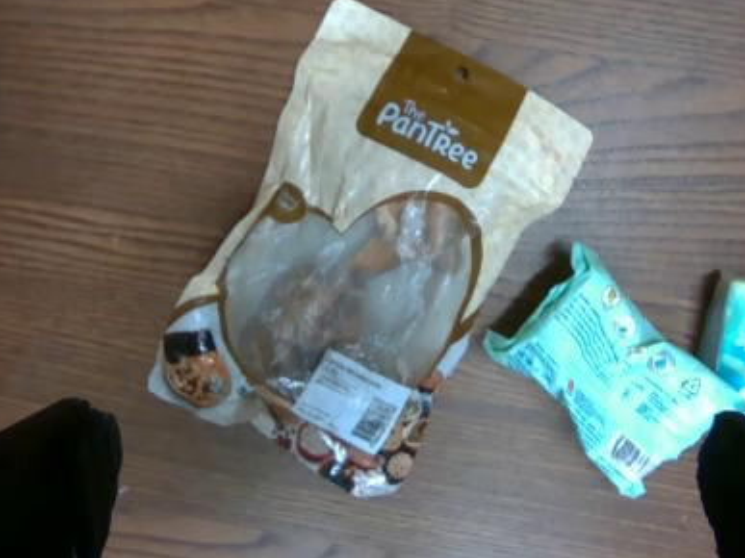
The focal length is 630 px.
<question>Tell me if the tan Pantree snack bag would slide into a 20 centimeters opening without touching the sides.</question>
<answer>yes</answer>
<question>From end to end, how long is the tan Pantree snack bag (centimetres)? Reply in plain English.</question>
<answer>Maybe 21.6 centimeters.</answer>
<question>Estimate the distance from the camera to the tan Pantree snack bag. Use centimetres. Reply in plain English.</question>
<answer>About 30.5 centimeters from the camera.</answer>
